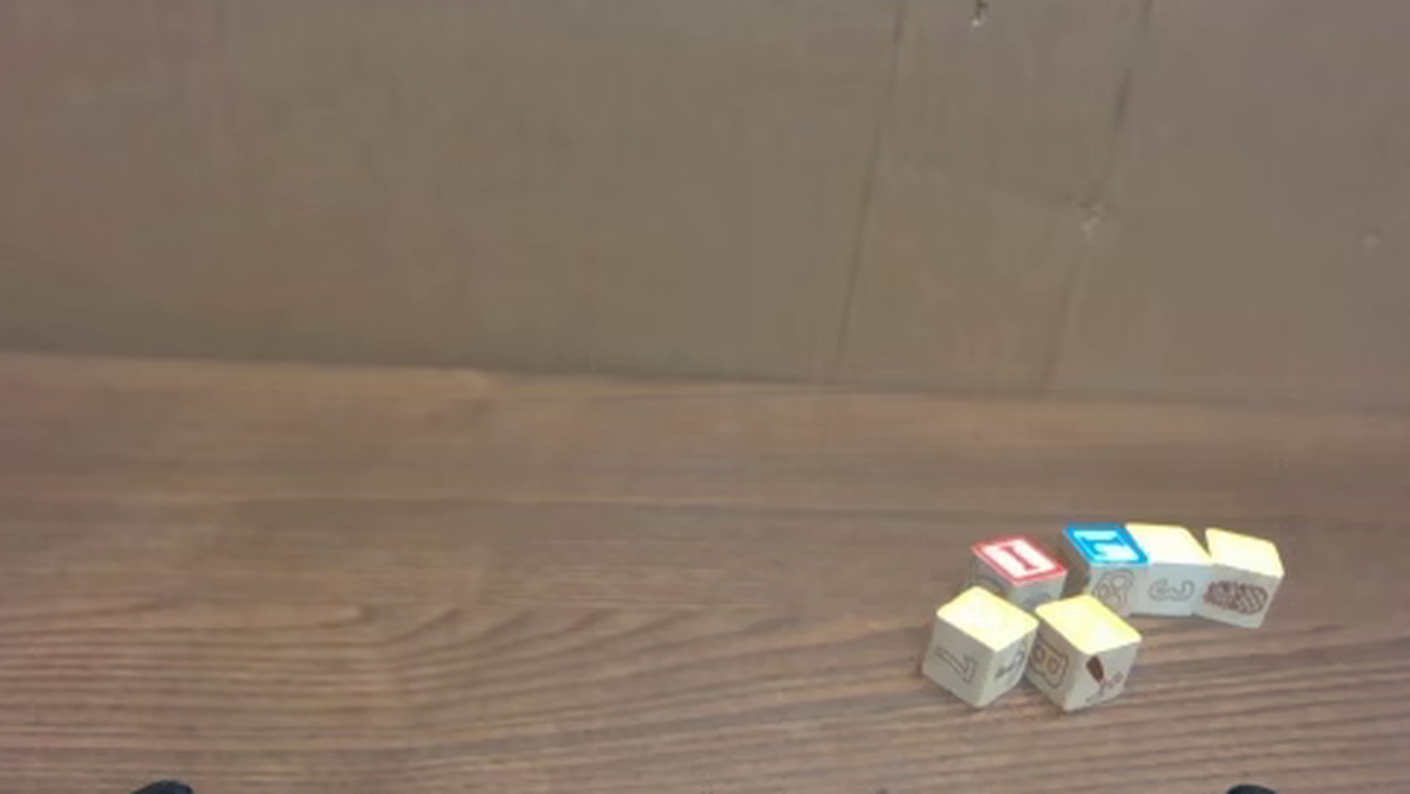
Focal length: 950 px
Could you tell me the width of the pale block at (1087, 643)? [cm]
Approximately 4.1 cm.
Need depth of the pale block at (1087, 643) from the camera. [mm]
Approximately 354 mm.
